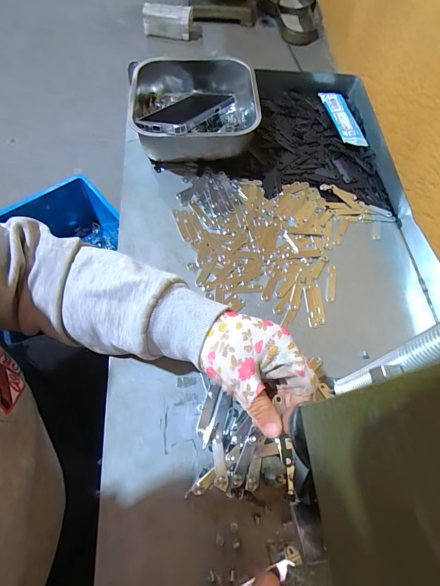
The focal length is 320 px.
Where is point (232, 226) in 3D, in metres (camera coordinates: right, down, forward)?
(0.016, -0.089, 0.428)

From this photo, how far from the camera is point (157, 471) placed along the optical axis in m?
0.301

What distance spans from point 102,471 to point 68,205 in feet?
3.017

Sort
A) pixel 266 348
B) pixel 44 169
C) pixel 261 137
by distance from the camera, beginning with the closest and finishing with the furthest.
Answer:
pixel 266 348, pixel 261 137, pixel 44 169

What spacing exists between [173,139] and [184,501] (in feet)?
1.349

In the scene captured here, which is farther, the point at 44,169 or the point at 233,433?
the point at 44,169

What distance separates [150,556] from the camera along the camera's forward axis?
0.895 feet

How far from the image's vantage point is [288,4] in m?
2.008

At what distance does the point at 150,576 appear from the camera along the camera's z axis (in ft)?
0.878

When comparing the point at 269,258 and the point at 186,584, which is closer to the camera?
the point at 186,584

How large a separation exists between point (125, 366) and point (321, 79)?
22.46 inches

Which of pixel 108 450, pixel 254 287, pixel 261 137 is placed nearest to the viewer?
pixel 108 450

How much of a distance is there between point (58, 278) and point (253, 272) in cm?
22.1

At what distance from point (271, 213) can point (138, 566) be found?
408mm

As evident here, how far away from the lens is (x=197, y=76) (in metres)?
0.505

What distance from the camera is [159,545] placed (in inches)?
10.90

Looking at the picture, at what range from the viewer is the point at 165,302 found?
0.280m

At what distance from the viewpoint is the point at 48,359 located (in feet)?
1.628

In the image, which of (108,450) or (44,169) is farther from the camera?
(44,169)

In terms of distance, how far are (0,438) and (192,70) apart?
548mm

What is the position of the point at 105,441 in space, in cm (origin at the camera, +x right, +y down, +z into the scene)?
(-11.0, 14.2, 30.7)

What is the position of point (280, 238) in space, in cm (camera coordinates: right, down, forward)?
(8.1, -7.3, 43.0)

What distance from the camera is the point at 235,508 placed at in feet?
0.966
